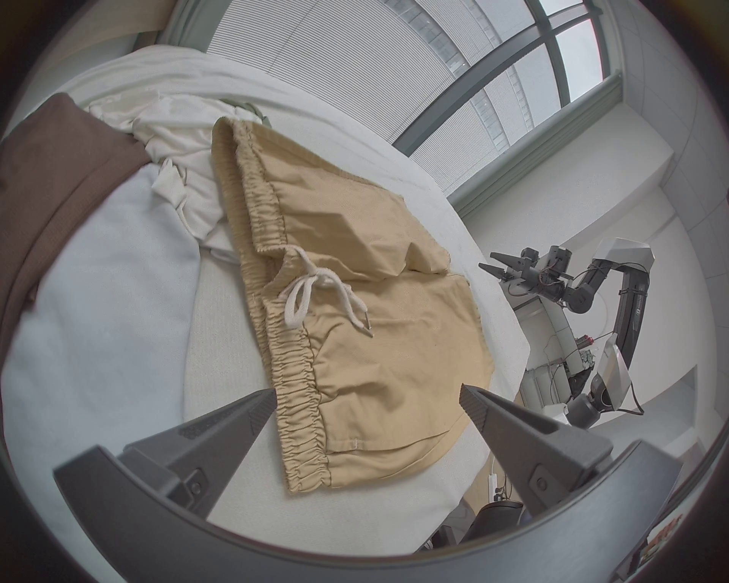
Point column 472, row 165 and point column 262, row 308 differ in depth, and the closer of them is point column 262, row 308.
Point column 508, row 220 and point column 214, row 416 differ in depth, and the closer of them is point column 214, row 416.
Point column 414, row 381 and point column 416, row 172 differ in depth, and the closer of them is point column 414, row 381.
